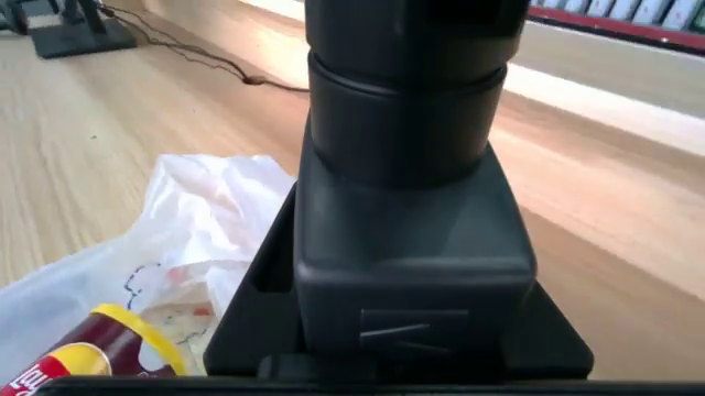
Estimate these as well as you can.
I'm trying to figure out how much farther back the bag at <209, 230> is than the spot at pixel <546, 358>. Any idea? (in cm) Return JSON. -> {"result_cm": 21.5}
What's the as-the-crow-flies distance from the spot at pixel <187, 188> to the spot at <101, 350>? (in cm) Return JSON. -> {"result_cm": 12.2}
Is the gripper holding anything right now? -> I can't see anything clearly held by the gripper in this view.
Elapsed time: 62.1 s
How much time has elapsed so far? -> The elapsed time is 62.1 s.
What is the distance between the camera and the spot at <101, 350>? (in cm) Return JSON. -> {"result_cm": 20.4}
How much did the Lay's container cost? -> The photo doesn't show a price, so I can't tell what it cost.
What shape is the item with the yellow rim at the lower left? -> It looks like a cylinder, with a round yellow rim at one end.
